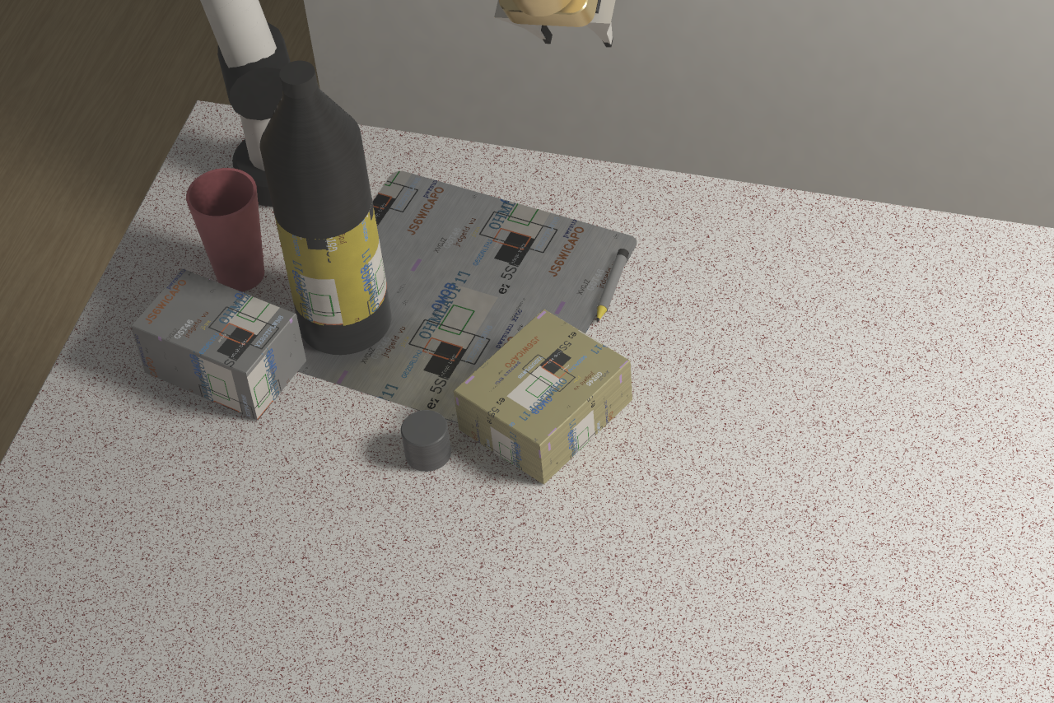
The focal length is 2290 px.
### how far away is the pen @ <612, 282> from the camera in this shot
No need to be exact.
2.1 metres.

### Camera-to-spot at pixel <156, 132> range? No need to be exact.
3.5 metres.

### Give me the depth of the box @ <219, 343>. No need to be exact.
2.1 metres.

